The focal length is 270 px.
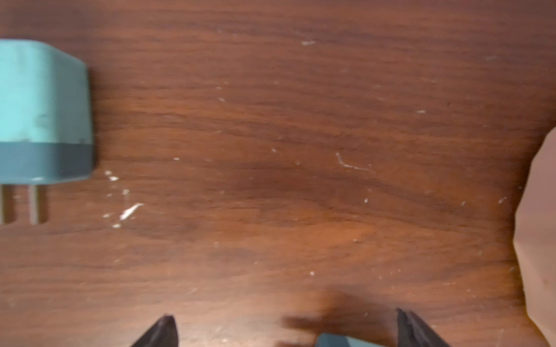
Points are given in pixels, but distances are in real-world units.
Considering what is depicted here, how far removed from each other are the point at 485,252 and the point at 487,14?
10.5 centimetres

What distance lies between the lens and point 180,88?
119 mm

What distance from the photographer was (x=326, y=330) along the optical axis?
13.3 centimetres

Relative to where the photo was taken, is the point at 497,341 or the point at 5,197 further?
the point at 497,341

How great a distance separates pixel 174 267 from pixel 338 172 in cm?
8.8

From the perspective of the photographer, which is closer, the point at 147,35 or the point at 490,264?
the point at 147,35

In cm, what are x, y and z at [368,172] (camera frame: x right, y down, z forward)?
(4.2, -0.1, 12.8)

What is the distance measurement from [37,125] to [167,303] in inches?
3.39

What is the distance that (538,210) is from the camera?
4.82 inches

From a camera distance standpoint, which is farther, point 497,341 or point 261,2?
point 497,341

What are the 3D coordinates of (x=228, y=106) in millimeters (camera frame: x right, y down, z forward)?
(-22, -28, 121)

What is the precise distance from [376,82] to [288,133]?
4.6cm

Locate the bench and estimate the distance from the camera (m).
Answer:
(299, 102), 0.124 m

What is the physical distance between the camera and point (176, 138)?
0.121 metres

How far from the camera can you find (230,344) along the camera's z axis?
0.427ft

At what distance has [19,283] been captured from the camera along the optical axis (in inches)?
4.76

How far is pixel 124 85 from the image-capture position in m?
0.117

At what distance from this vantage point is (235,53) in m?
0.120
